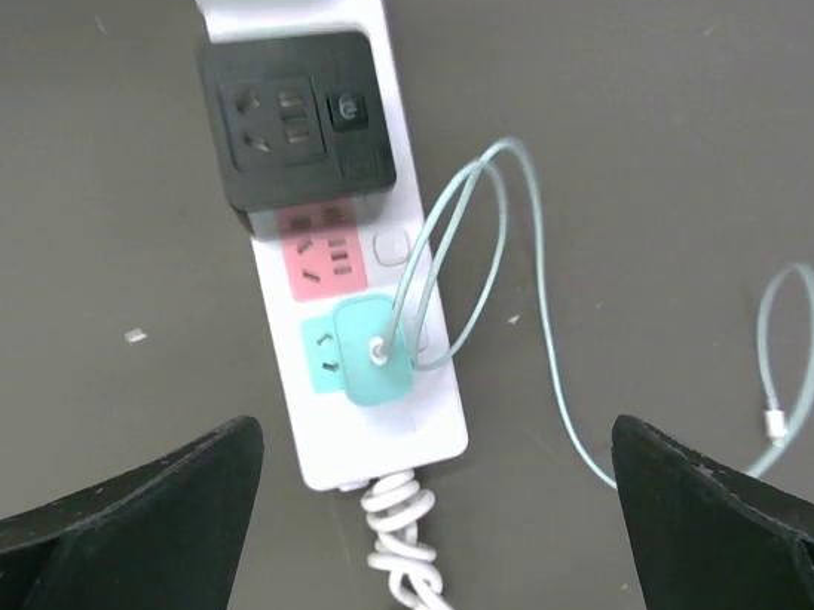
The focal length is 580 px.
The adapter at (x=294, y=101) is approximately 0.058 m in width.
